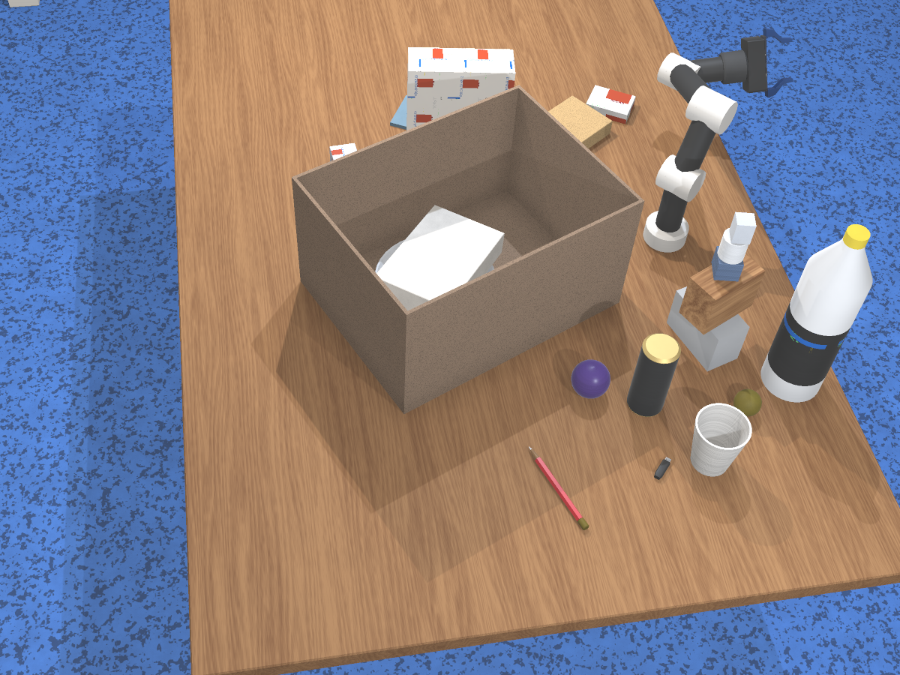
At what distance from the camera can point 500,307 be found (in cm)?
155.8

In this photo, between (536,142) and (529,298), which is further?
(536,142)

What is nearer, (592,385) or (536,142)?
(592,385)

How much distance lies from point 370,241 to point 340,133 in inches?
11.61

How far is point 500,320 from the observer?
1.58 m

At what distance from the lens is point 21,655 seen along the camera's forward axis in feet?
6.98

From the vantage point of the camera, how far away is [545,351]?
1690mm

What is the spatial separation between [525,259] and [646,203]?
472 mm

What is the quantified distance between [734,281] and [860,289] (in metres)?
0.18

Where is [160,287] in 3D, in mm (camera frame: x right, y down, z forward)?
(-702, -121, 2719)

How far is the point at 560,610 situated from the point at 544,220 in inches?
26.72

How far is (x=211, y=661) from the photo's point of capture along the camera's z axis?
1.36 meters

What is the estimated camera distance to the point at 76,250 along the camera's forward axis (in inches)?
109.50

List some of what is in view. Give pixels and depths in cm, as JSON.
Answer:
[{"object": "box", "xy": [440, 256], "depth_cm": 168.0}]

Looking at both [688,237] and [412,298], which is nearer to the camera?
[412,298]

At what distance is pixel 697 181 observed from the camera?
1.73 meters

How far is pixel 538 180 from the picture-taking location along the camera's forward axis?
5.908ft

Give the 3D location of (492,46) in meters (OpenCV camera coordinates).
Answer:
(0.081, -0.560, 2.157)
